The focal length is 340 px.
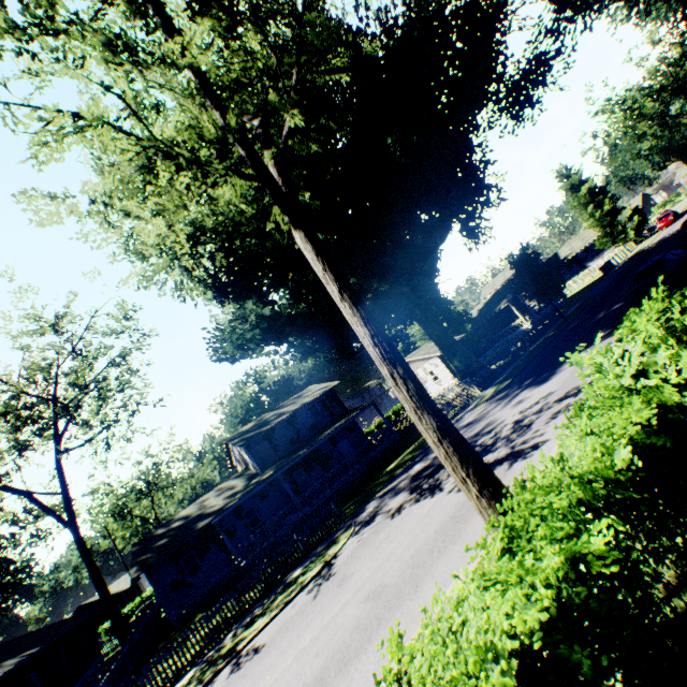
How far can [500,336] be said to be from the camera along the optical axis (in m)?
46.1

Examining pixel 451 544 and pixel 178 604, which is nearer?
pixel 451 544

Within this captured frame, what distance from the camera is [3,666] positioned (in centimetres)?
1780

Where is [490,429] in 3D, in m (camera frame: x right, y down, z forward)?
(6.89, 4.06, 16.16)

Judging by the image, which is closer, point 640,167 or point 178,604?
point 178,604

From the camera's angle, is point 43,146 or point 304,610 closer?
point 43,146

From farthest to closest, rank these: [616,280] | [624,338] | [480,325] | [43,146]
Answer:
[480,325]
[616,280]
[43,146]
[624,338]

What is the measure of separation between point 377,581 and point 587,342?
53.8 ft

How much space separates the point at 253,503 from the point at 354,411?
11.2 m

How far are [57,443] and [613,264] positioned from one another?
6309 centimetres

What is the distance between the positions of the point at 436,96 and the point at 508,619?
3179cm

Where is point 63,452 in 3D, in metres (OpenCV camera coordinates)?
(-24.75, 9.64, 30.41)

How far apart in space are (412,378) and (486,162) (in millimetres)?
29622

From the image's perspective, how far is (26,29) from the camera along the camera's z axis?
500 centimetres

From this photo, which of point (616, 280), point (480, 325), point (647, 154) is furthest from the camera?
point (647, 154)

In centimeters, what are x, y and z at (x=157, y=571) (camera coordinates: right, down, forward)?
(-1313, 1608, 2422)

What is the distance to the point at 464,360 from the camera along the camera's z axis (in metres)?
28.3

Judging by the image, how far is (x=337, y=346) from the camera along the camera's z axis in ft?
86.5

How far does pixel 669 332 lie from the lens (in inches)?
152

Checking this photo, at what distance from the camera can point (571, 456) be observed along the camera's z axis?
420cm

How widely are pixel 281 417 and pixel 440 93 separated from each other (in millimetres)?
28538

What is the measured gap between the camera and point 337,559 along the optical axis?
46.5 feet

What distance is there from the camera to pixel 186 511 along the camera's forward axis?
29906 mm
